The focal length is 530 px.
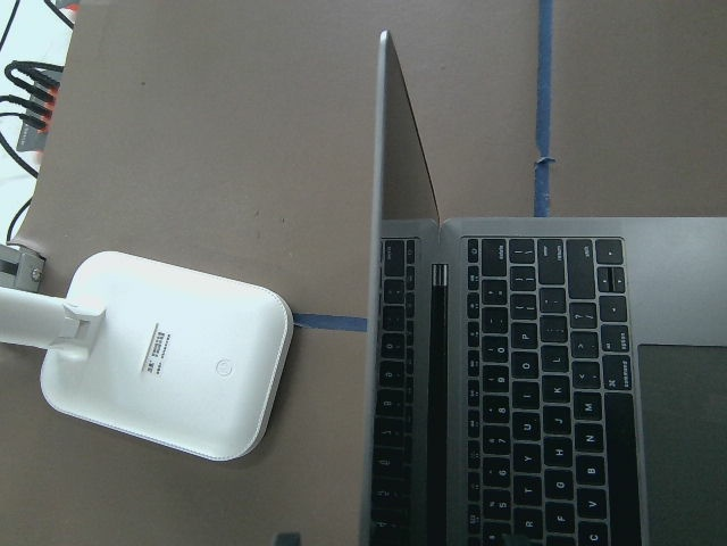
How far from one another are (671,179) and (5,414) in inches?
20.30

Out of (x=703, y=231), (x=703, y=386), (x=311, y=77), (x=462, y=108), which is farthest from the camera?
(x=311, y=77)

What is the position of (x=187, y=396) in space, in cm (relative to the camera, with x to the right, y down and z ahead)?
(-12.0, 8.2, 36.1)

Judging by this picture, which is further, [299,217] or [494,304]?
[299,217]

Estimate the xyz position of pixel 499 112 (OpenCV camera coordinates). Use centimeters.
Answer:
(10.1, -12.2, 39.4)

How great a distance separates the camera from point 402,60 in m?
0.415

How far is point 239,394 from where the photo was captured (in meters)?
0.357

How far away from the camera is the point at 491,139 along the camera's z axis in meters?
0.390

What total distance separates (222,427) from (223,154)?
210 millimetres

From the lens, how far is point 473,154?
389 mm

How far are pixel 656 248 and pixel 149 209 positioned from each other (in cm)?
37.2

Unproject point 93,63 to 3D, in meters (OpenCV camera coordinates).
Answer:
(-0.236, -0.186, 0.460)

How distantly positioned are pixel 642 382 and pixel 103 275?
377mm

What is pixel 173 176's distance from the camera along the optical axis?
0.423 m

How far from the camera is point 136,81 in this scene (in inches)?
17.68

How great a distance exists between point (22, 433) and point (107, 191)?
19.6cm

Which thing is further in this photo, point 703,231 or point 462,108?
point 462,108

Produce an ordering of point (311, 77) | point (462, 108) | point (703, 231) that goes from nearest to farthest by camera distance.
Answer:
1. point (703, 231)
2. point (462, 108)
3. point (311, 77)

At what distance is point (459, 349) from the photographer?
0.354 m

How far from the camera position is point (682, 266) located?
345 millimetres

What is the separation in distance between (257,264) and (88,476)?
0.635 ft

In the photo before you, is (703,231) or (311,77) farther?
(311,77)

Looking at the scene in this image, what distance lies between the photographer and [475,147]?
390 millimetres
